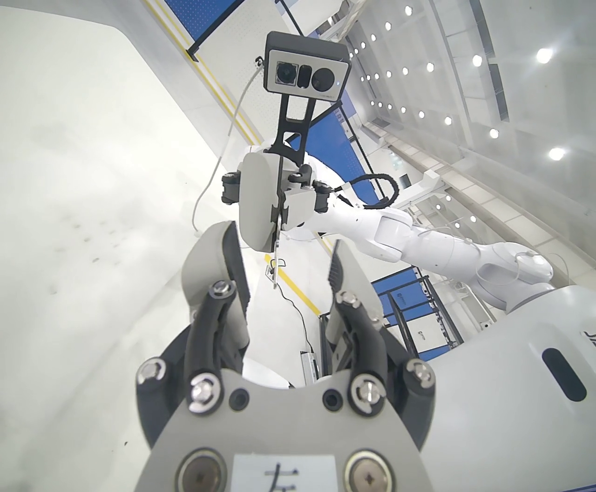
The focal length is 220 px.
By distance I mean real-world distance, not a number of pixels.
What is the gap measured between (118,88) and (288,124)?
1.184ft

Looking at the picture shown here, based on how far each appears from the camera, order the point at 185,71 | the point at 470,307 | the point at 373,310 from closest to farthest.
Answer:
1. the point at 373,310
2. the point at 185,71
3. the point at 470,307

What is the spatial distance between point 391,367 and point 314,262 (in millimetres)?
3067

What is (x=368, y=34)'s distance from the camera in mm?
5426

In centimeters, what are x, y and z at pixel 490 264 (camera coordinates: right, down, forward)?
(40.1, 3.7, 42.8)

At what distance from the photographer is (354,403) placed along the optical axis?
57 mm

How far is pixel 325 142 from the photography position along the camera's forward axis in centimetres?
278.6

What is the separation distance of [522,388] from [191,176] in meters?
0.646

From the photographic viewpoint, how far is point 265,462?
4.9 centimetres

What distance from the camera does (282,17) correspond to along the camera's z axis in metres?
2.107

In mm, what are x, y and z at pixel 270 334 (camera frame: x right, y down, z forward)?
(-141, 642, 1624)

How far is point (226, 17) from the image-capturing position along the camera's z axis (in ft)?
6.967

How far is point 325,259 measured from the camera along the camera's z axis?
11.760ft

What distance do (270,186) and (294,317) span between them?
2.021m

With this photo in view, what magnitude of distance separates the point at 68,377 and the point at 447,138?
23.269 feet

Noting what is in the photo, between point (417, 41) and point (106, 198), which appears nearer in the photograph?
point (106, 198)

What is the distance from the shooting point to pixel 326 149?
2831mm

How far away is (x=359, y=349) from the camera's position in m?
0.071

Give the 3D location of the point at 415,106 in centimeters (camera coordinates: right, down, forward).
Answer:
(327.8, -365.5, 562.0)

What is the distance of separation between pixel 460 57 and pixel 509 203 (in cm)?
304.6

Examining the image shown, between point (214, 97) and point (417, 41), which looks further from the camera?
point (417, 41)

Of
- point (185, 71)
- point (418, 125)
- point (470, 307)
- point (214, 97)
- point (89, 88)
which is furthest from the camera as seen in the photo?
point (418, 125)

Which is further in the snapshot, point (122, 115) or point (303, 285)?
point (303, 285)
